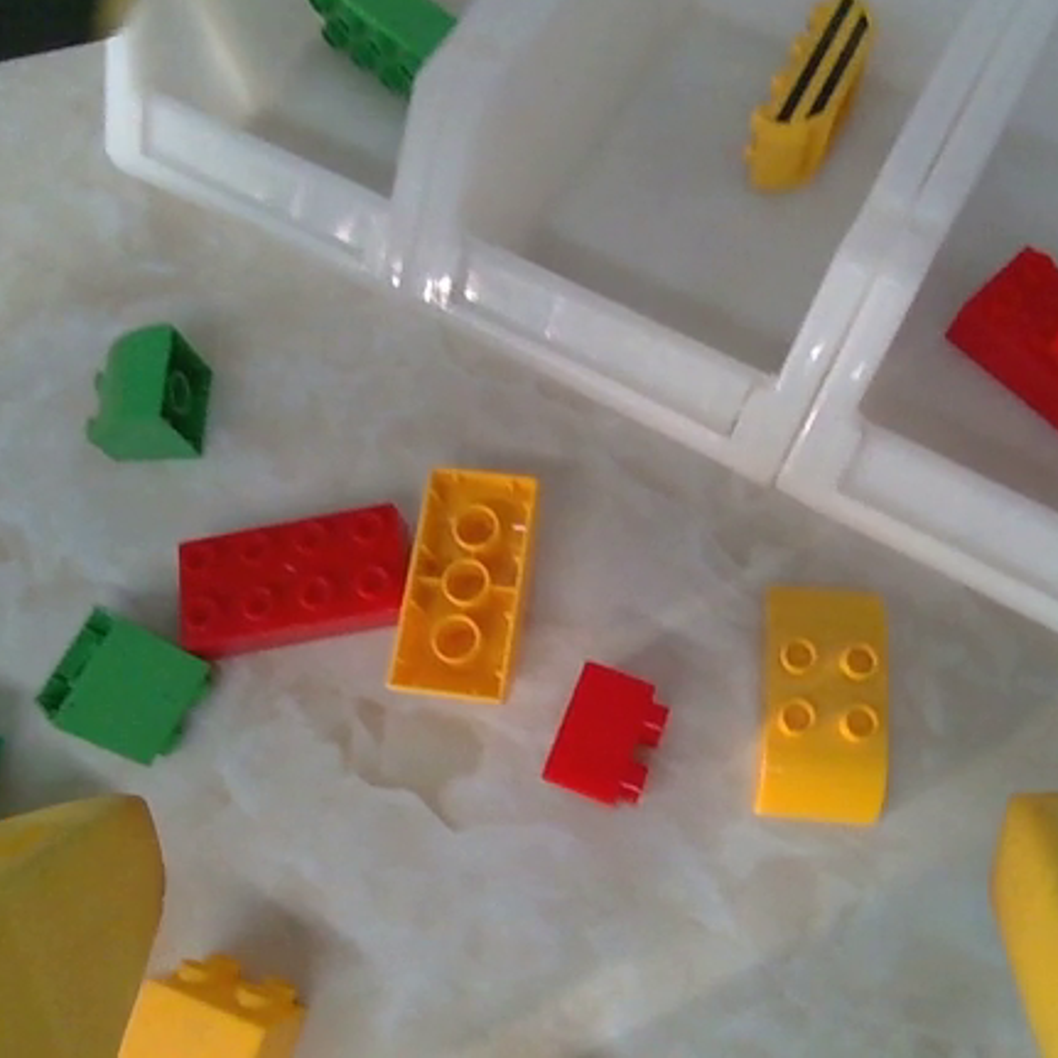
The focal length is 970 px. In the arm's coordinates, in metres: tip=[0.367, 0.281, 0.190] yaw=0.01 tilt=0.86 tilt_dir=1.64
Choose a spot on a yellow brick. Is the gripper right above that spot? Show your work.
Yellow brick: at (823, 676)
Where the gripper would land: (622, 877)
Error right in the image ≈ 0.054 m
Error up in the image ≈ 0.048 m
Image right, in the arm's axes = (cos(yaw), sin(yaw)) = (cos(0.01), sin(0.01)) = (1.000, 0.010)
Image up, in the arm's axes = (-sin(yaw), cos(yaw)) = (-0.010, 1.000)
Move = error right · image right + error up · image up = 0.054 · (1.000, 0.010) + 0.048 · (-0.010, 1.000) = (0.054, 0.049) m
Target = tip + move = (0.367, 0.281) + (0.054, 0.049) = (0.421, 0.330) m
Length of the move = √(0.054² + 0.049²) = 0.073 m
Lined up (within 0.02 m)? 0.073 ≥ 0.02, so no
